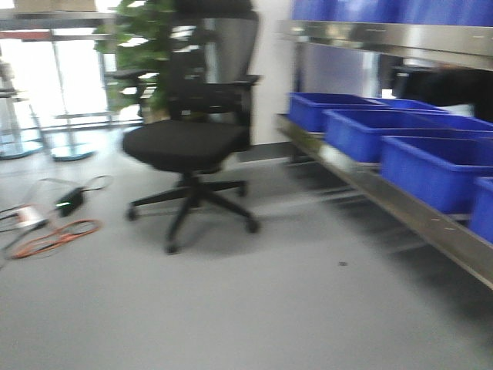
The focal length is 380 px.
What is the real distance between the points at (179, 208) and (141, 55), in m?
1.123
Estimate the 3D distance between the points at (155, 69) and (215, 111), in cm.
95.0
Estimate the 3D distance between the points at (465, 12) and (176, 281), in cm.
131.4
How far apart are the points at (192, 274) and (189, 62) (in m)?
1.077
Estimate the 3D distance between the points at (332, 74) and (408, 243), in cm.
132.4
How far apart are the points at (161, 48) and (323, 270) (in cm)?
196.3
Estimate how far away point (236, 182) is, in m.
2.404
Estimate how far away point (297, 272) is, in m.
1.538
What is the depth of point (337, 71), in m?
2.526
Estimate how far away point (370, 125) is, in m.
1.928
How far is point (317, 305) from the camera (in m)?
1.367
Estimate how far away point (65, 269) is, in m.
1.614
